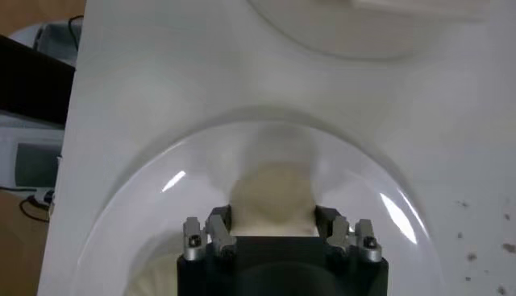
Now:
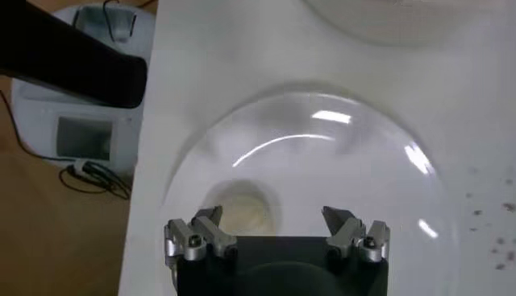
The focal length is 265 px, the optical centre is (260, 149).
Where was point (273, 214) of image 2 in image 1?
hidden
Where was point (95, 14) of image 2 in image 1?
[61, 32]
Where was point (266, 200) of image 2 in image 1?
hidden
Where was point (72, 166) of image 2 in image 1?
[32, 196]
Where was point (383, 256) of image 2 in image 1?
on the gripper
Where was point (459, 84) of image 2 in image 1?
[441, 104]
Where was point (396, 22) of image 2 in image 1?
[365, 36]
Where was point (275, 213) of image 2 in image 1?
hidden
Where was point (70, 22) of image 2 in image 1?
[32, 42]
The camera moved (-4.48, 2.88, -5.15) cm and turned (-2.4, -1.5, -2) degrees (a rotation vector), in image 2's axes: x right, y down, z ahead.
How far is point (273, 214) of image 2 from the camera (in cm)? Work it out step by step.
Same point in image 1: hidden, so can't triangulate
Depth ≈ 30.3 cm
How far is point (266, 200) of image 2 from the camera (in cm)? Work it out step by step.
Same point in image 1: hidden, so can't triangulate
Depth ≈ 30.4 cm
